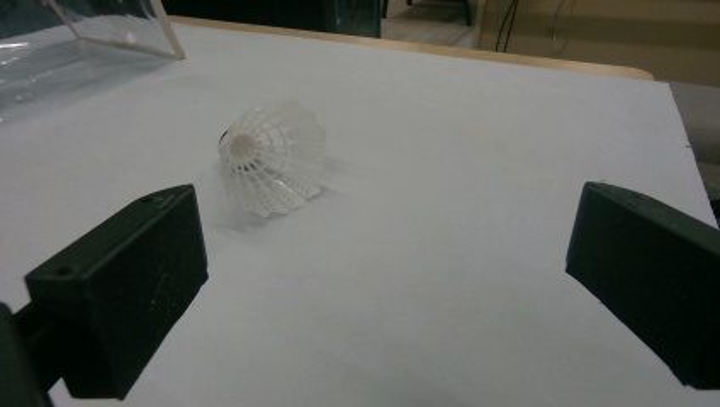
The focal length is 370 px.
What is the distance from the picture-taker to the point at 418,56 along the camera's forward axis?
410 mm

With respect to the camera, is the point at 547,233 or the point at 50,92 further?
the point at 50,92

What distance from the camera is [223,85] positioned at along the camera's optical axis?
365 mm

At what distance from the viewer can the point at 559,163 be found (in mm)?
237

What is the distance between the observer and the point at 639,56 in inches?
46.28

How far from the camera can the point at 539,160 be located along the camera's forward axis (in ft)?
0.792

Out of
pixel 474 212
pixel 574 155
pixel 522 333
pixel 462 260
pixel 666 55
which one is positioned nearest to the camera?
pixel 522 333

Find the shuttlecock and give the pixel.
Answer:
(274, 158)

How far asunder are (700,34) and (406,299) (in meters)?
1.455

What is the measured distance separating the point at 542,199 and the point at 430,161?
2.84 inches

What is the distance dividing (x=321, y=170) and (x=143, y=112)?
0.193 meters

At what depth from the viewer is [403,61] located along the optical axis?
0.398m

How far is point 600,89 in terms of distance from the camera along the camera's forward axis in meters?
0.323

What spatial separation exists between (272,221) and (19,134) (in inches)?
10.02

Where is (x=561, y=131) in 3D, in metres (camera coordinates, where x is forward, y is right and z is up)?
(0.268, 0.147, 0.052)

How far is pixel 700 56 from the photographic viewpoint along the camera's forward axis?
1110mm

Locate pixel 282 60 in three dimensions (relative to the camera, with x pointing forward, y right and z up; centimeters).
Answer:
(41.8, -8.7, 16.3)

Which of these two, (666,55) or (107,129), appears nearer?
(107,129)
